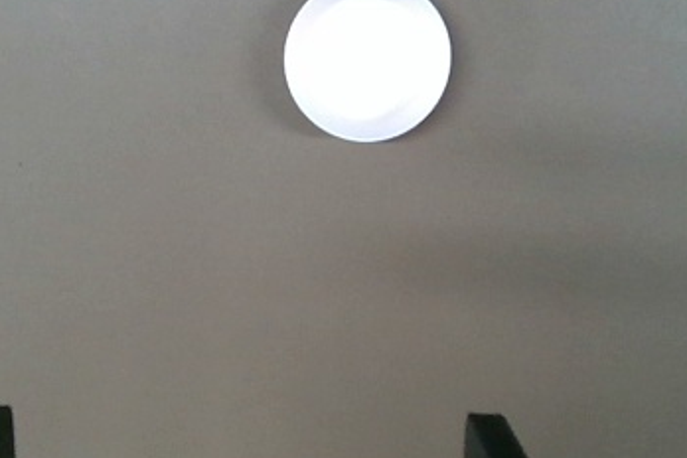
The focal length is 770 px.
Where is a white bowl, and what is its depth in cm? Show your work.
Pixel: (368, 58)
Edge pixels: (283, 59), (451, 59)
Size in the image = 451 - 283 = 168 px
Physical size ≈ 12.6 cm
Depth = focal length · physical size / size in the image = 770 · 12.6 / 168 = 57.8 cm
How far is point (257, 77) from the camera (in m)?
0.608
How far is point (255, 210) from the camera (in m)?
0.627
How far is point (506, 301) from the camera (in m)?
0.628
